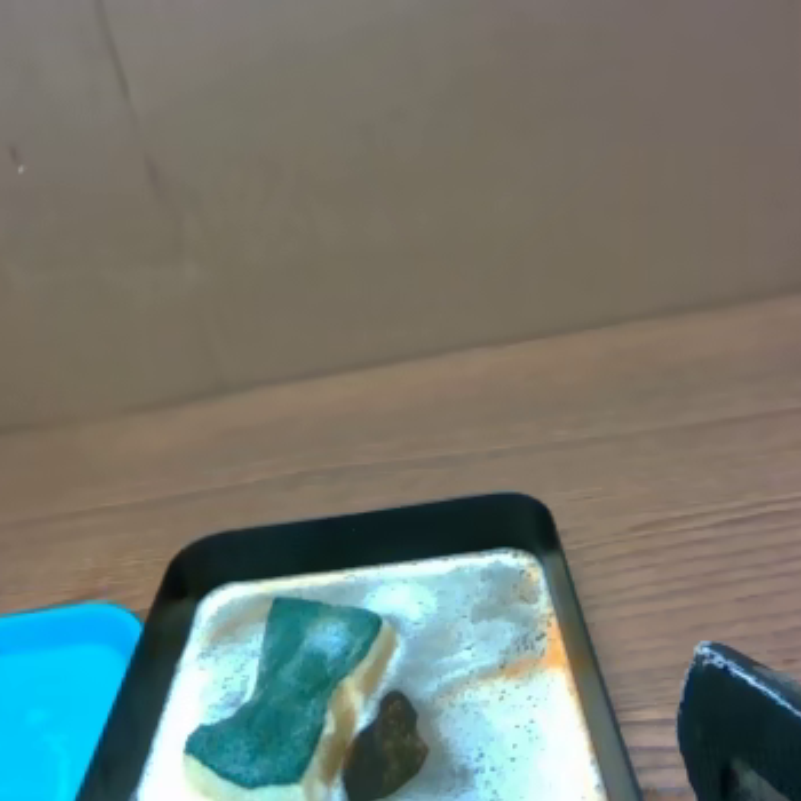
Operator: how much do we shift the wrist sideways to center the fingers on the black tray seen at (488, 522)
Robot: right by 8 centimetres
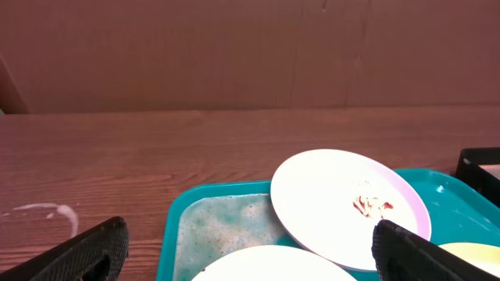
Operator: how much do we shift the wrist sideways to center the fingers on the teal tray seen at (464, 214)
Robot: right by 28 centimetres
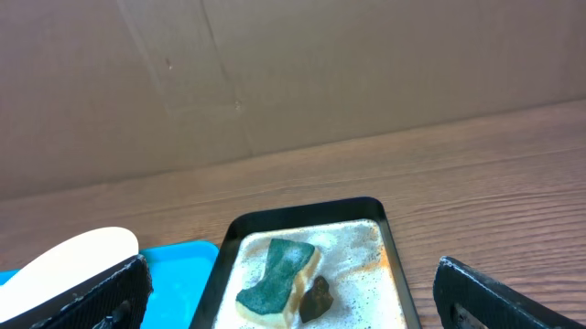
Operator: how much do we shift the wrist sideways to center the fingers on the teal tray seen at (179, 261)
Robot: left by 15 centimetres
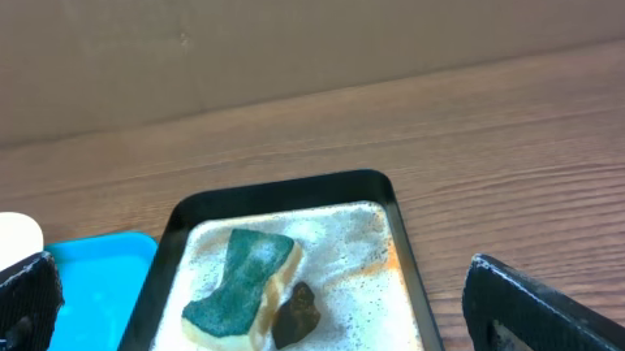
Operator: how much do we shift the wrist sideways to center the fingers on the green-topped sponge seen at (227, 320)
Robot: left by 2 centimetres
